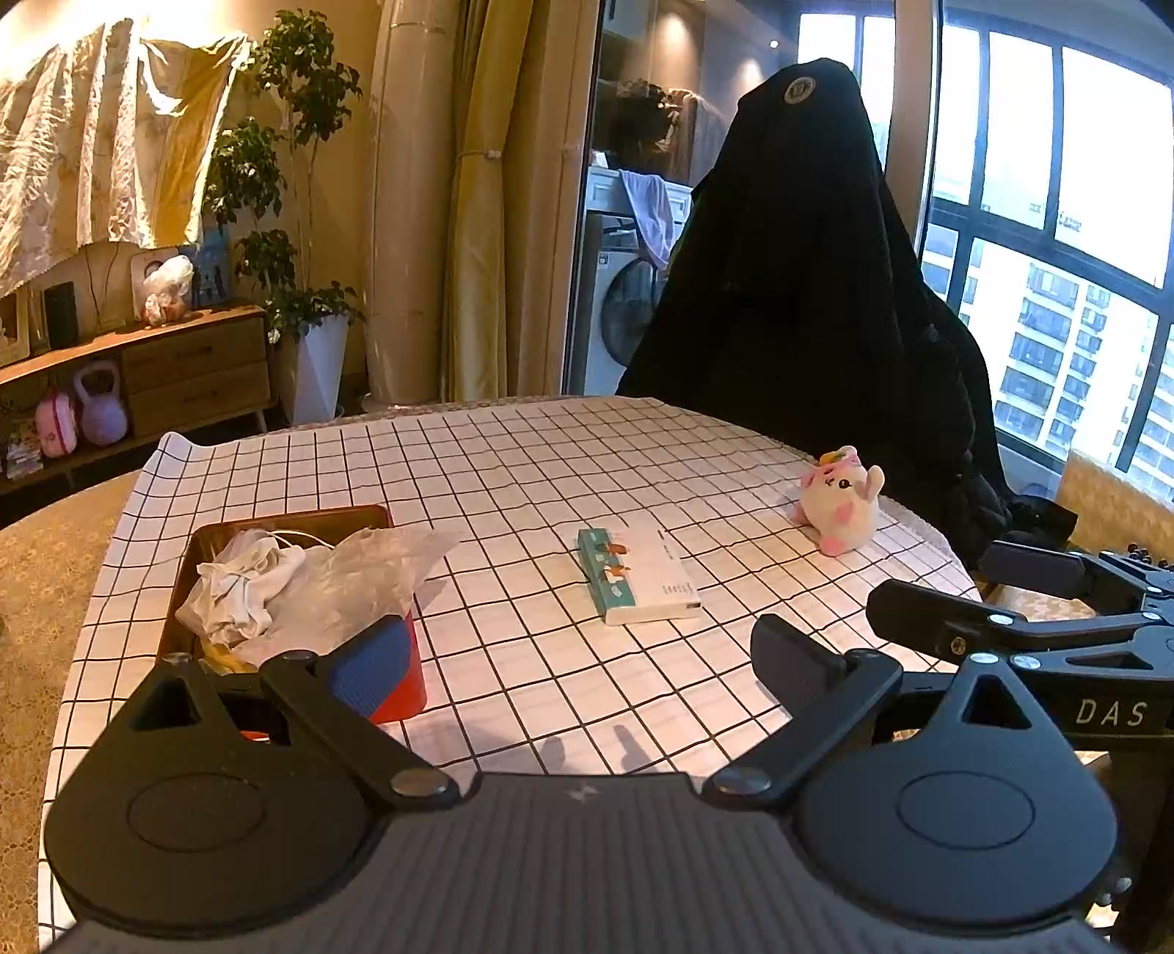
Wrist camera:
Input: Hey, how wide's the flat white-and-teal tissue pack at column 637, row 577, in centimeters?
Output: roughly 8.6 centimeters
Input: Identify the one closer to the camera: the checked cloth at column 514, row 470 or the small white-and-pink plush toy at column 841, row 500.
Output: the small white-and-pink plush toy
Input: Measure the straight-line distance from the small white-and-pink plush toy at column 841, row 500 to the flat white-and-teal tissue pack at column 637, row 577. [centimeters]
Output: roughly 24.1 centimeters
